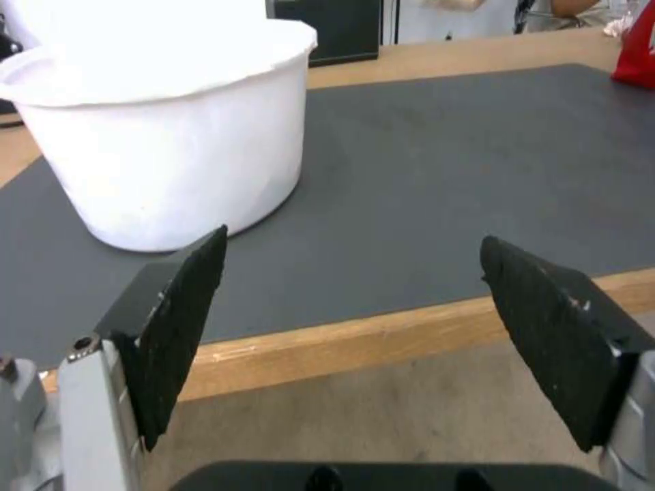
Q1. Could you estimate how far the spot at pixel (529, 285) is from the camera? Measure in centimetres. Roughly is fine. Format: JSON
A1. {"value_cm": 10}

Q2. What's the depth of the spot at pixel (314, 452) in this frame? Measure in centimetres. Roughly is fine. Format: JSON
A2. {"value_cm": 97}

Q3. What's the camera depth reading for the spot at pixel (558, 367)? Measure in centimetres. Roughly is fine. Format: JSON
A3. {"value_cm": 9}

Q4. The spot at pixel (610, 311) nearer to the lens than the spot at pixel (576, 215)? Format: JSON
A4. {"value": true}

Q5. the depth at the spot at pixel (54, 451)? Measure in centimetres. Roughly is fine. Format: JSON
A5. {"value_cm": 7}

